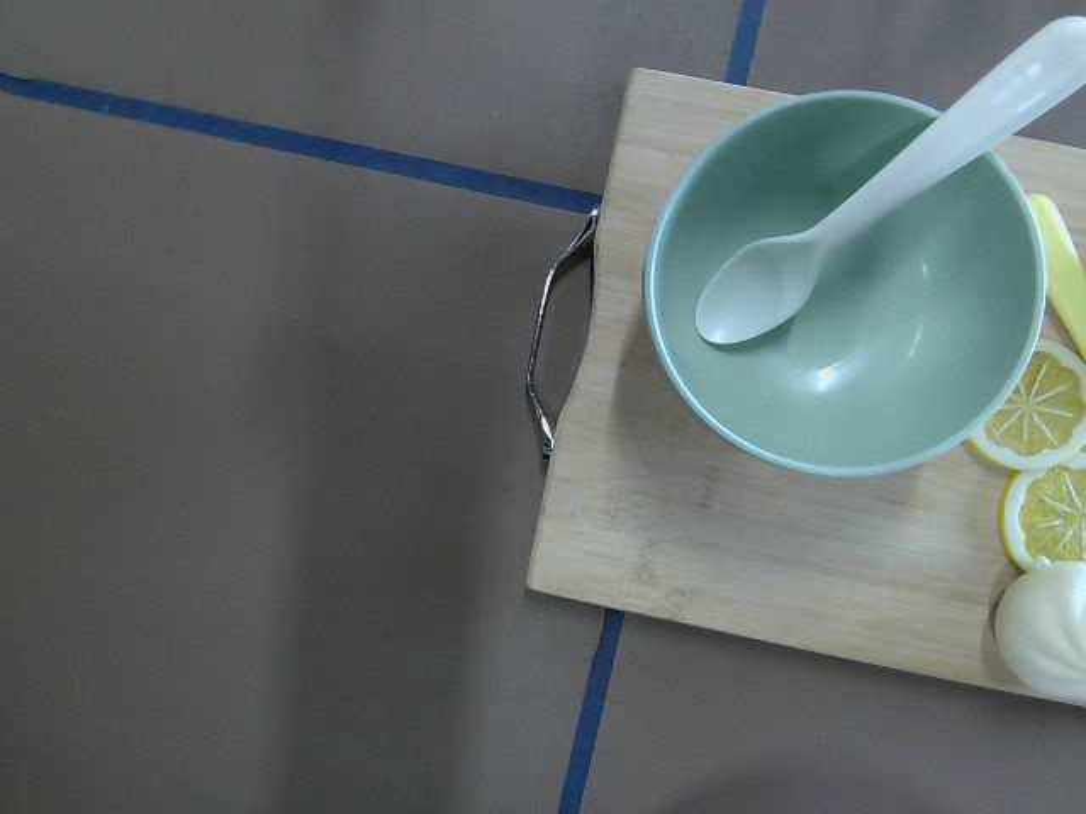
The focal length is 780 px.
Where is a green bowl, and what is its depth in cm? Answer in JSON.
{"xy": [910, 343], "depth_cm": 31.5}
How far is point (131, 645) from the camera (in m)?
0.37
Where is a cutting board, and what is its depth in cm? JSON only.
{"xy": [666, 524], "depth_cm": 35.4}
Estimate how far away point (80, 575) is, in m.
0.38
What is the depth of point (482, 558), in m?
0.37
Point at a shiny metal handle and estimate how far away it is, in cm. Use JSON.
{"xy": [582, 245], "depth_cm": 36.1}
